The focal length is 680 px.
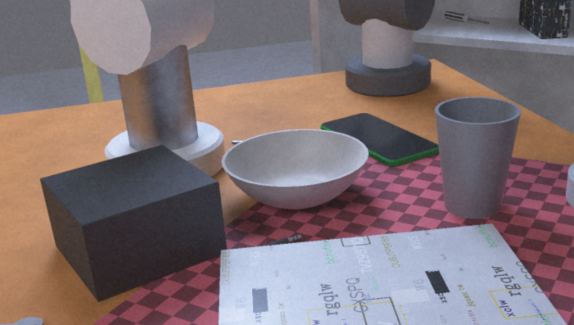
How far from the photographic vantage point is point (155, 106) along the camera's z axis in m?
0.699

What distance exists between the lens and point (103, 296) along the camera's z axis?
52.9cm

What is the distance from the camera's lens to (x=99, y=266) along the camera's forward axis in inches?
20.44

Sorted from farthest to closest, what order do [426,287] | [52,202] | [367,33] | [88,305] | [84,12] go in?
[367,33] → [84,12] → [52,202] → [88,305] → [426,287]

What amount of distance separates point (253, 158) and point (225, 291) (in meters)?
0.229

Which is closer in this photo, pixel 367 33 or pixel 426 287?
pixel 426 287

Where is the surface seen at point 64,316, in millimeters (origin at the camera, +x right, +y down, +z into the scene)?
(-169, 117, 516)

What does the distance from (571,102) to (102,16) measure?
124.5 cm

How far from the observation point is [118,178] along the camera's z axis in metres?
0.577

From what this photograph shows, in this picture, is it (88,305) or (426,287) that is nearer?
(426,287)

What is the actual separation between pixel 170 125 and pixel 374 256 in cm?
28.4

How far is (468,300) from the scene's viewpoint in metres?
0.473

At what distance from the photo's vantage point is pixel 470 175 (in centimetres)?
58.9

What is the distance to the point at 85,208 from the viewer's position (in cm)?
52.8

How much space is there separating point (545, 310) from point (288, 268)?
0.626ft

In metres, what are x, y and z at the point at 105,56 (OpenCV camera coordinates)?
(-0.179, -0.104, 0.675)

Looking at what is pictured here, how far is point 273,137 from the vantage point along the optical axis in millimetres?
725
